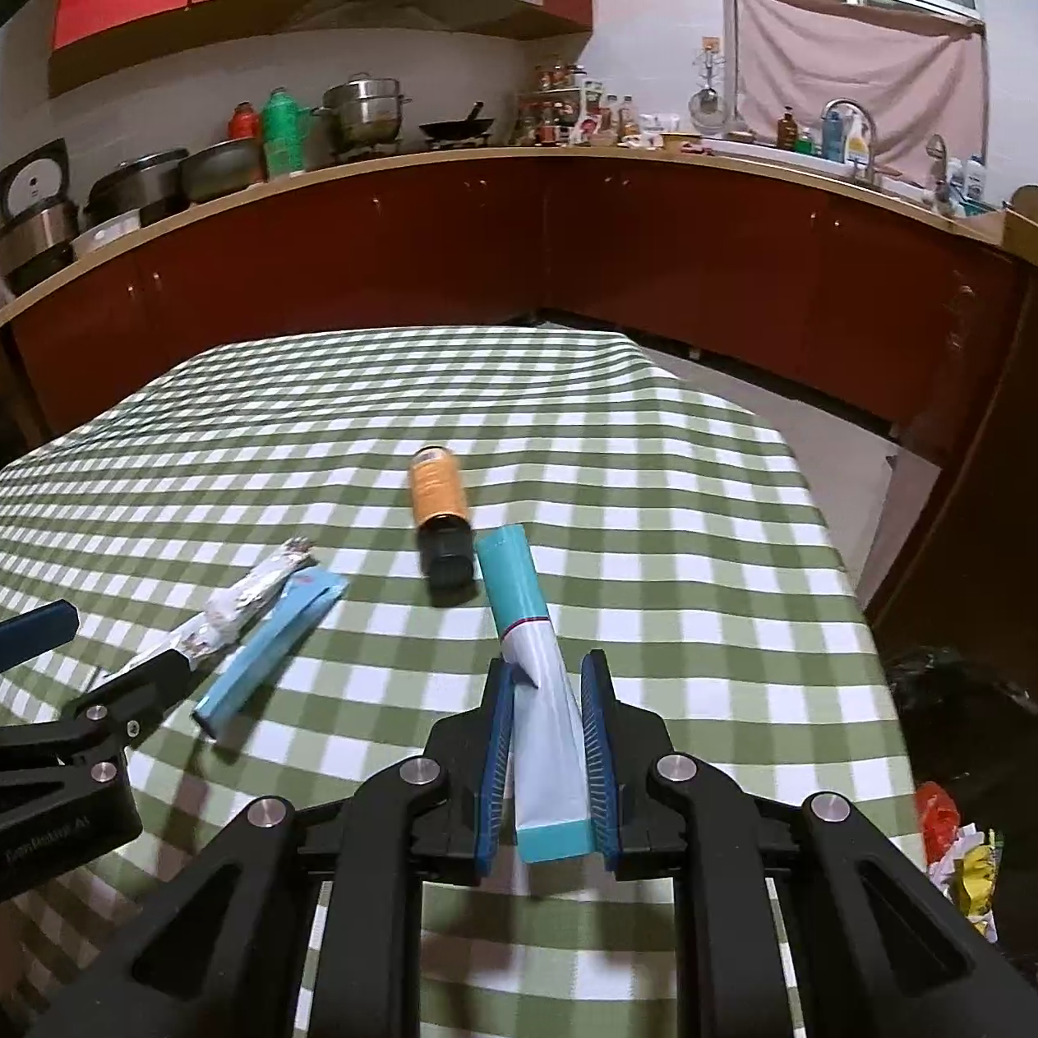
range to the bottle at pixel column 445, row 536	7.2in
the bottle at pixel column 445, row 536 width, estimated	0.8in
